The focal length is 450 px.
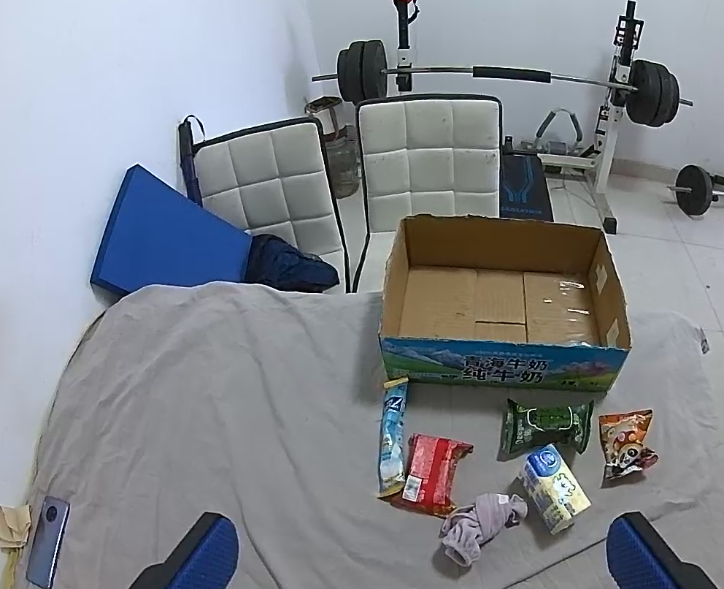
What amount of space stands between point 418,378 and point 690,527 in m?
0.450

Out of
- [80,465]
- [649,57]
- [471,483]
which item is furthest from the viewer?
[649,57]

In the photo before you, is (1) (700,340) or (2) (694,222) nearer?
(1) (700,340)

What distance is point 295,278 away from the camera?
3.902 ft

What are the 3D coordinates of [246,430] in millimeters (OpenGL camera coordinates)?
(-170, -188, -607)

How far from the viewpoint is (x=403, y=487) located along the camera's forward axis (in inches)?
20.27

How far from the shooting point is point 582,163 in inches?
84.16

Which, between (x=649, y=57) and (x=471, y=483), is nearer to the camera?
(x=471, y=483)

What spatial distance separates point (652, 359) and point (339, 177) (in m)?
1.937

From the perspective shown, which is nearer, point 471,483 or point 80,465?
point 471,483

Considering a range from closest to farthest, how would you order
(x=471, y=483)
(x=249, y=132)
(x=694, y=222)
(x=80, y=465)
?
(x=471, y=483) → (x=80, y=465) → (x=249, y=132) → (x=694, y=222)

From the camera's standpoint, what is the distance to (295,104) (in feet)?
6.293

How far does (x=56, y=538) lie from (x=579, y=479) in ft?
2.635

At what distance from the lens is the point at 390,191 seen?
128.0cm

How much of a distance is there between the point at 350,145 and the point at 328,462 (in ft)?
6.253

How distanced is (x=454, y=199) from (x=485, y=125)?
0.245 metres

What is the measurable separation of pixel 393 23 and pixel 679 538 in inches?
88.66

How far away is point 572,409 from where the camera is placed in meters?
0.551

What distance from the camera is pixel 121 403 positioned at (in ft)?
2.160

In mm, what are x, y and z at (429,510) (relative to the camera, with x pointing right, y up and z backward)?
(79, -259, -492)

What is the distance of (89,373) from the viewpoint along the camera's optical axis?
0.709 metres

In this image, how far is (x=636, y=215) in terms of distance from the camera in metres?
2.002

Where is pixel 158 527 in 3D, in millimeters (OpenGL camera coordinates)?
(-300, -307, -523)
